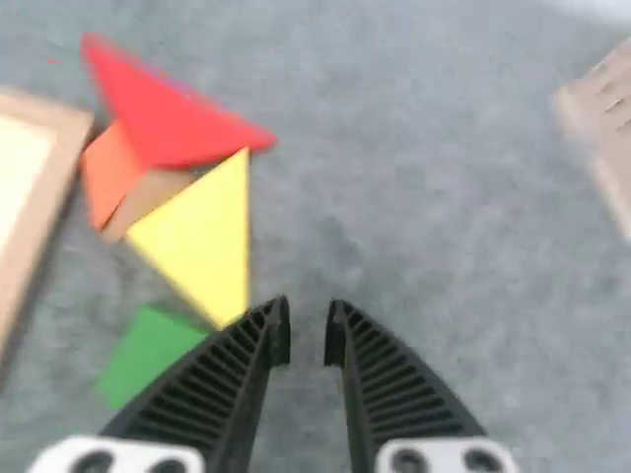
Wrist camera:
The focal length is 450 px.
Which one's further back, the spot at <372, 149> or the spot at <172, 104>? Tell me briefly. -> I think the spot at <372, 149>.
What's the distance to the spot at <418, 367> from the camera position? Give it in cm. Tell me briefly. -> Close to 9.6 centimetres.
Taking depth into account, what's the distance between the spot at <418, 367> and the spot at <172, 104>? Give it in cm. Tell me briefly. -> They're about 17.1 centimetres apart.
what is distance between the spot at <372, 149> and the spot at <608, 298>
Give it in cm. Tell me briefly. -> Roughly 17.0 centimetres.
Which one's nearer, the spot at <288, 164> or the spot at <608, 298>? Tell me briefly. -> The spot at <288, 164> is closer.
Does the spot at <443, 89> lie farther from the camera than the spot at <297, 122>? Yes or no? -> yes
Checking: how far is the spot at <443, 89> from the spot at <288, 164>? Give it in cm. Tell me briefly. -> My estimate is 12.2 centimetres.
